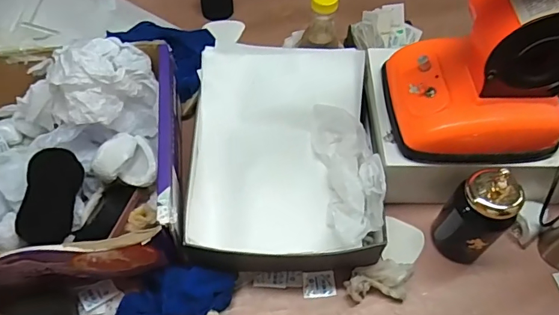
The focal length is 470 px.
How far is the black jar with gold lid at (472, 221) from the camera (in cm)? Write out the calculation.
Opposite edges: (438, 250), (514, 177)
Real size ~ 13.9 cm
Size in pixels = sqrt((514 - 438)**2 + (250 - 177)**2) = 105 px
Depth = focal length * real size / size in pixels = 470 * 13.9 / 105 = 62.2 cm
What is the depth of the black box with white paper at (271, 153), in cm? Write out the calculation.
Opposite edges: (284, 48), (284, 261)
Real size ~ 31.3 cm
Size in pixels = 261 - 48 = 213 px
Depth = focal length * real size / size in pixels = 470 * 31.3 / 213 = 69.1 cm
